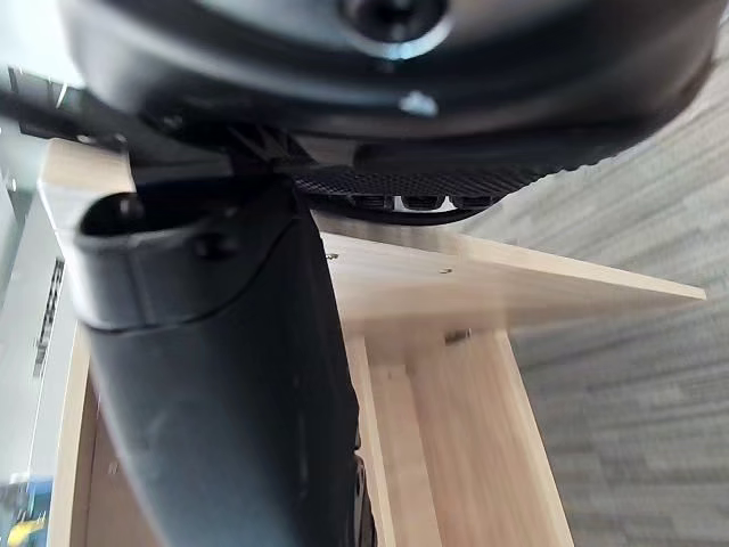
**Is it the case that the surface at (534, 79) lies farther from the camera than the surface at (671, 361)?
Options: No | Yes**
No

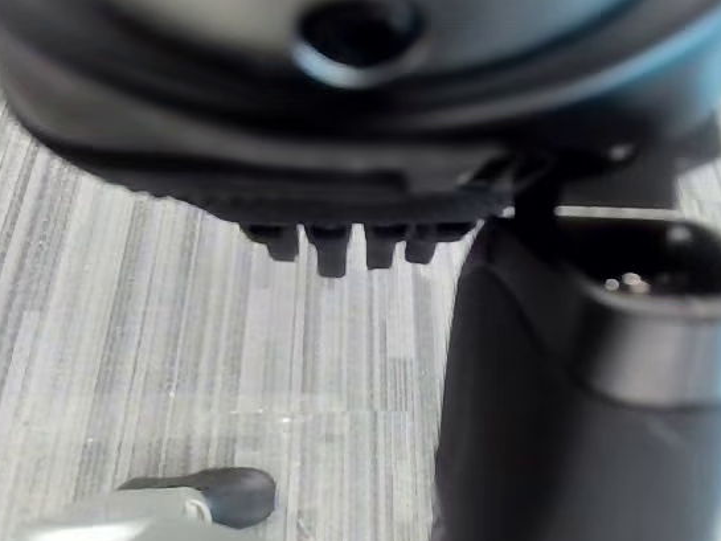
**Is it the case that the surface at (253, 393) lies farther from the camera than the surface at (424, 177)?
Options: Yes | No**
Yes

